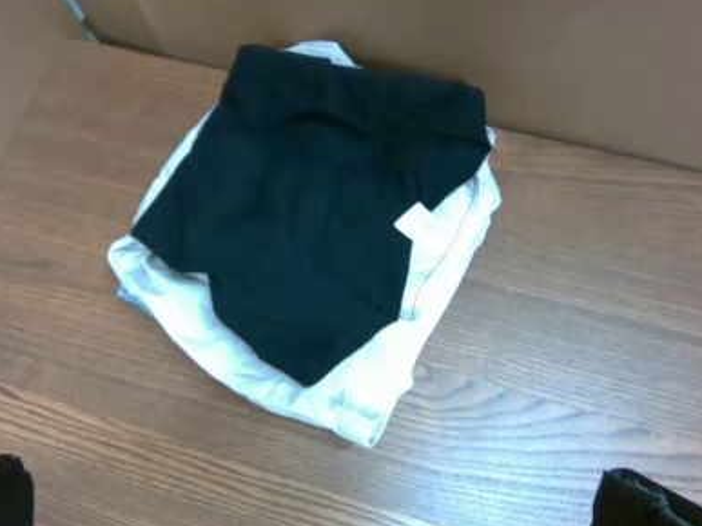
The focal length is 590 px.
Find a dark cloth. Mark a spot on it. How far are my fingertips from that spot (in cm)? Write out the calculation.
Where the fingertips would meet: pixel (310, 489), depth ≈ 9.5 cm
Dark cloth: pixel (336, 144), depth ≈ 47.9 cm
Ahead = object depth - fingertip depth = 47.9 - 9.5 = 38.4 cm
Right of the fingertips ≈ 1.8 cm
Down from the fingertips ≈ -14.5 cm
Straight-line distance = √(ahead² + right² + down²) = √(38.4² + 1.8² + (-14.5)²) = 41.1 cm
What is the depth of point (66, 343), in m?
0.54
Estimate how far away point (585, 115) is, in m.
0.53
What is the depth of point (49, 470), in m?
0.50
